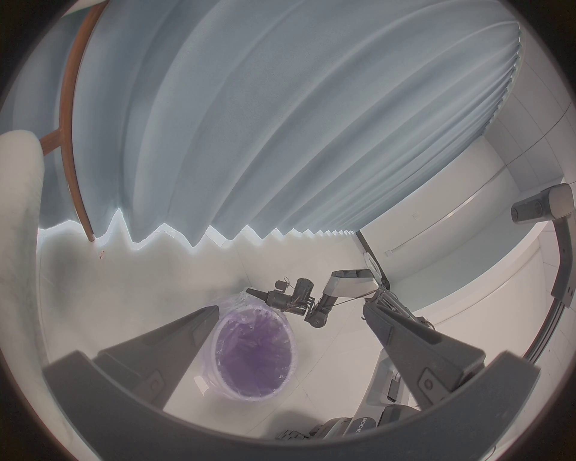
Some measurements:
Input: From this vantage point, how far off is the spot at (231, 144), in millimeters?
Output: approximately 299 mm
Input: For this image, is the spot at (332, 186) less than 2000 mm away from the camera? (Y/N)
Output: Y
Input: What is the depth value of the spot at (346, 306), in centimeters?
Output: approximately 109.7 cm
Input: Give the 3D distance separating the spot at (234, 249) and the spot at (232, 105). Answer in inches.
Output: approximately 23.4 in
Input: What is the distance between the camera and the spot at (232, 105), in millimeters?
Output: approximately 250 mm
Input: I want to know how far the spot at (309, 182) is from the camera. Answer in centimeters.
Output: approximately 60.7 cm
